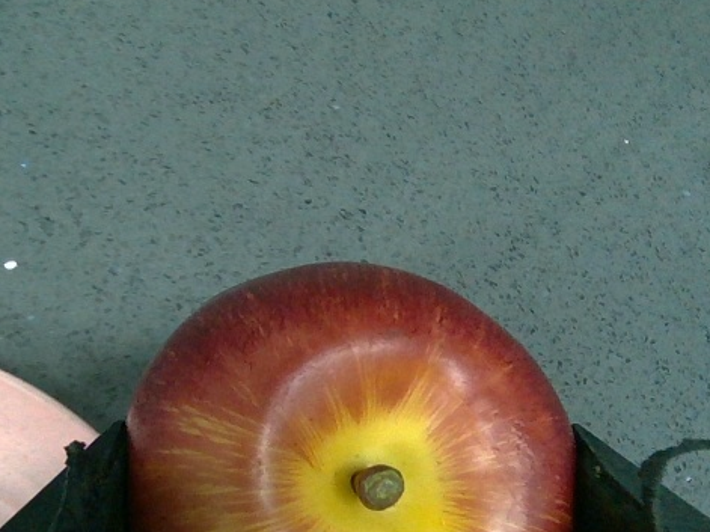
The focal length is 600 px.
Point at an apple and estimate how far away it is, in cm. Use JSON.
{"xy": [353, 457], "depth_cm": 8.5}
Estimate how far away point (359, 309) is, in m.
0.090
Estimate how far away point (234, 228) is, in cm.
24.5
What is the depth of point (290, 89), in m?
0.284
